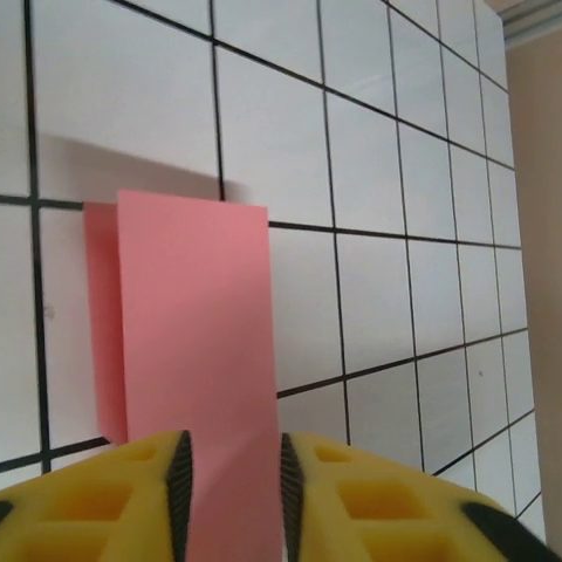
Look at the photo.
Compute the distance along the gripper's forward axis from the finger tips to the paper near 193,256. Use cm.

Close to 12.5 cm.

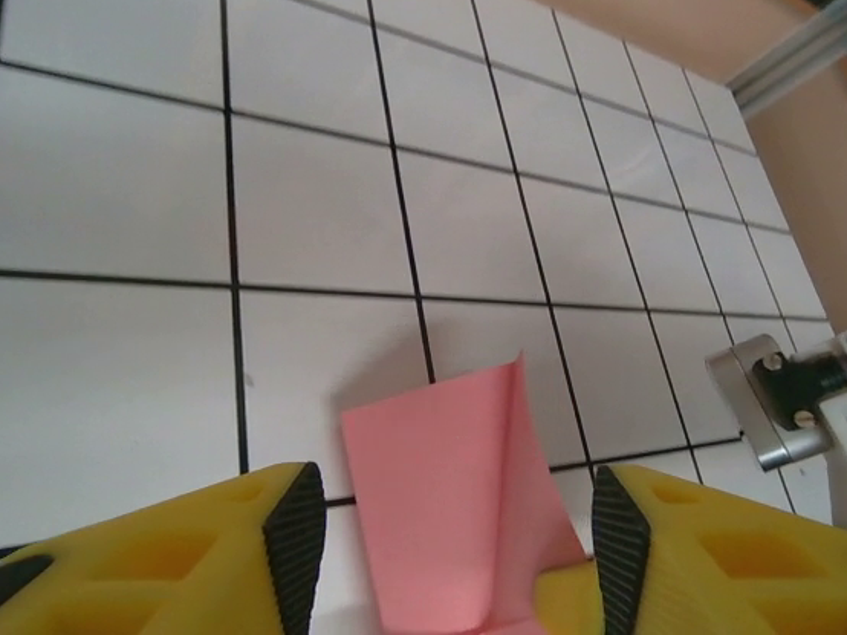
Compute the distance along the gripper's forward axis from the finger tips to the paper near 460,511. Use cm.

Close to 11.1 cm.

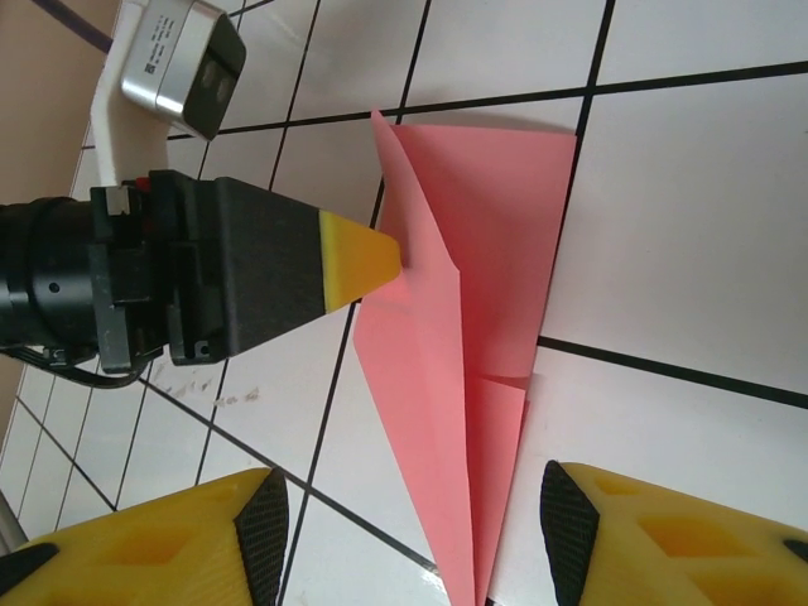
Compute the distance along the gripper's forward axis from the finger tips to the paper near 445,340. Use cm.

Close to 9.7 cm.

